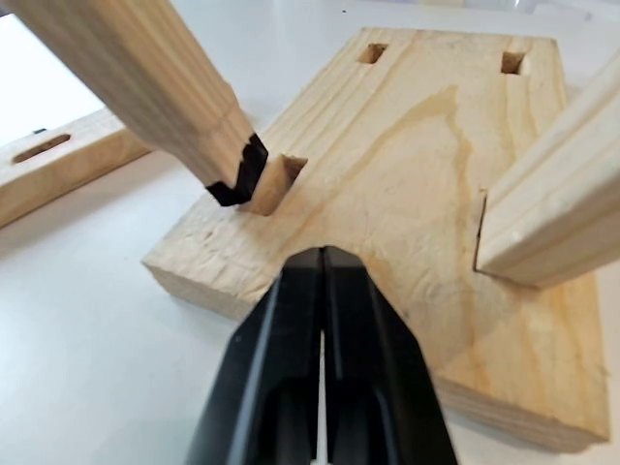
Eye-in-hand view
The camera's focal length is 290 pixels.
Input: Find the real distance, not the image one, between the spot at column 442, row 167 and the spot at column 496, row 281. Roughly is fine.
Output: approximately 6 centimeters
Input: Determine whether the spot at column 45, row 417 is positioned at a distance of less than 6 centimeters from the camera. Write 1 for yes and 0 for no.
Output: 0
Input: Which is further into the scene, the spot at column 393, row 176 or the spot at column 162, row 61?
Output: the spot at column 393, row 176
